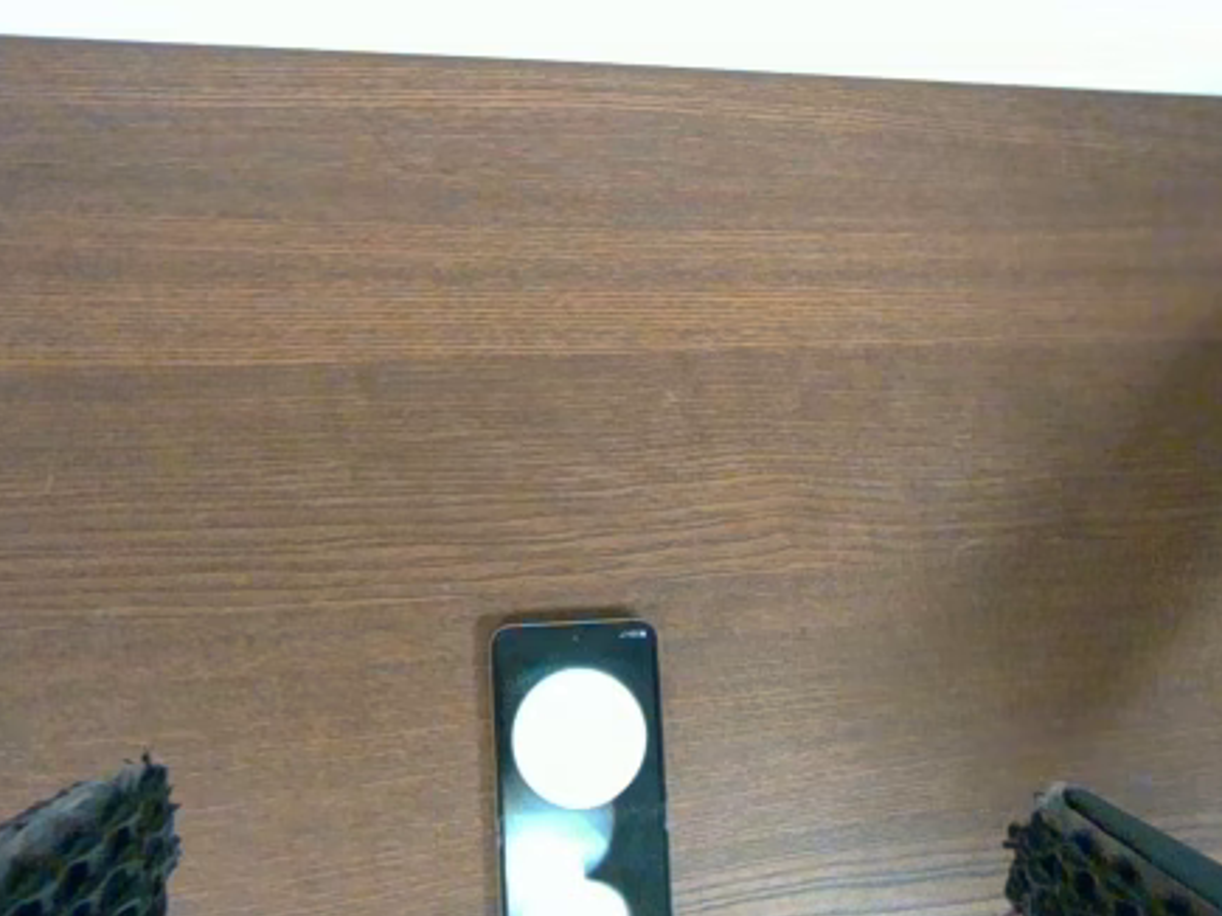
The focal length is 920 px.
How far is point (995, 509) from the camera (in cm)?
44.8
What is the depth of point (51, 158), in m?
0.379
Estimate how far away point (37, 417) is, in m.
0.362
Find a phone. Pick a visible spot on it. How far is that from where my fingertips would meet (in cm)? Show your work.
Where the fingertips would meet: at (604, 830), depth ≈ 9.5 cm
Phone: at (577, 698), depth ≈ 38.3 cm
Ahead = object depth - fingertip depth = 38.3 - 9.5 = 28.8 cm
Right of the fingertips ≈ -1.4 cm
Down from the fingertips ≈ 4.6 cm
Distance = sqrt(ahead^2 + right^2 + down^2) = sqrt(28.8^2 + (-1.4)^2 + 4.6^2) = 29.2 cm
